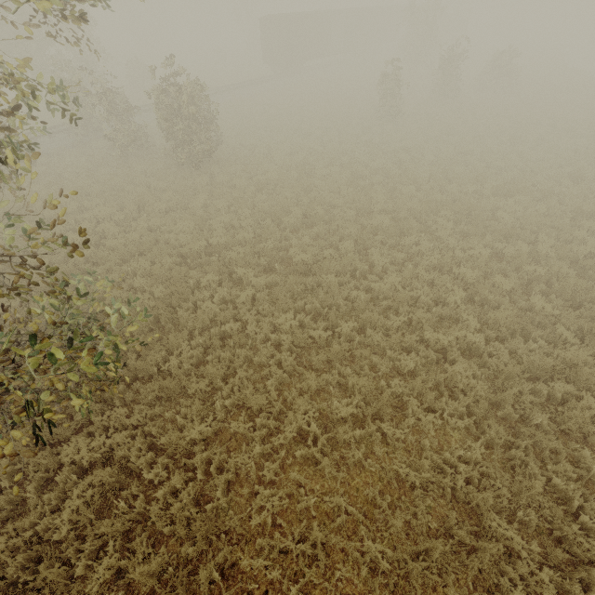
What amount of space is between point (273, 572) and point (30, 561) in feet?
12.8

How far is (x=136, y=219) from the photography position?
12.7m

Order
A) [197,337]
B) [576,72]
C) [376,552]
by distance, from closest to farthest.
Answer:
[376,552] → [197,337] → [576,72]

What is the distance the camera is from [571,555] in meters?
4.67

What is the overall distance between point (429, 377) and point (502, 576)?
326 centimetres

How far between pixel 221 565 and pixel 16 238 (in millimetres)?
13699

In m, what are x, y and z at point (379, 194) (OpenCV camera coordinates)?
(3.36, -4.20, 12.16)

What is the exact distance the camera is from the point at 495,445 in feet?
19.1

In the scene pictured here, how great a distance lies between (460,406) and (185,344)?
20.9 feet

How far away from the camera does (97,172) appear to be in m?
15.9

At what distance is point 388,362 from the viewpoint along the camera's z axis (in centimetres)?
712

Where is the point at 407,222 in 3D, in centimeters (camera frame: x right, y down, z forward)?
(398, -270, 1073)

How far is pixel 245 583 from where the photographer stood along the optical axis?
460cm

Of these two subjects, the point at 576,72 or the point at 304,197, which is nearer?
the point at 304,197

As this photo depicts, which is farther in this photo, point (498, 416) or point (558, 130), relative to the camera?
point (558, 130)

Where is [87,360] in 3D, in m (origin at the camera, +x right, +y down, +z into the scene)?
(-2.06, 0.62, 2.92)

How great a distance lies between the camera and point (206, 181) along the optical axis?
14523mm

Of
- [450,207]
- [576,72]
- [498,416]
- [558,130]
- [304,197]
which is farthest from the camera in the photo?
[576,72]

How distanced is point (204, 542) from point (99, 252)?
921cm

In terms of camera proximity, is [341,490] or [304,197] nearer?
[341,490]

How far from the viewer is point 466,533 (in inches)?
181

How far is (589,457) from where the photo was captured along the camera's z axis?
541 cm

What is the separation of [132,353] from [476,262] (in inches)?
396
